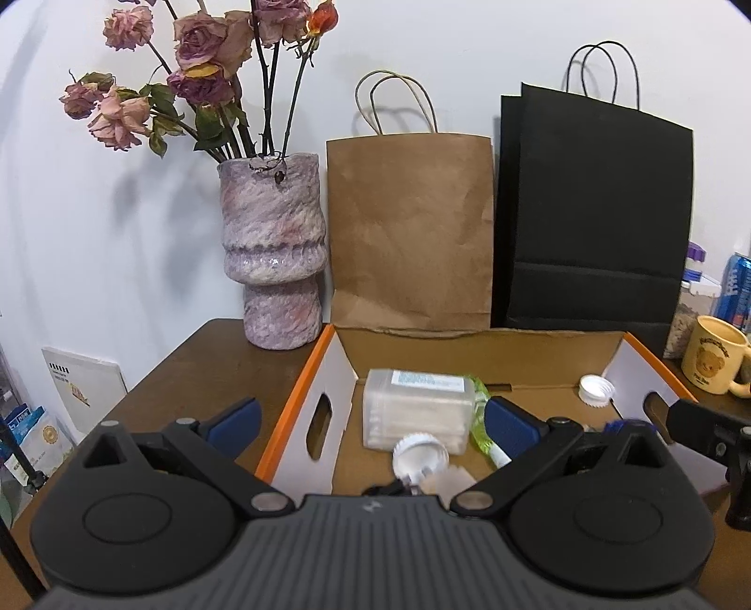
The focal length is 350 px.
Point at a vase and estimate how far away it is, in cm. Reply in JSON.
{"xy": [275, 225], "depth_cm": 36.8}
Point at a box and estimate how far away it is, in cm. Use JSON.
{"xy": [535, 369], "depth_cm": 34.5}
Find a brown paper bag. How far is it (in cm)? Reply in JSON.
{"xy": [410, 200], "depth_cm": 39.7}
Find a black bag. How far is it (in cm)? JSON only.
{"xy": [595, 180], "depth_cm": 31.1}
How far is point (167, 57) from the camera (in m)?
0.389
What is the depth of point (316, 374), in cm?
27.7
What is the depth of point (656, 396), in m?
0.246
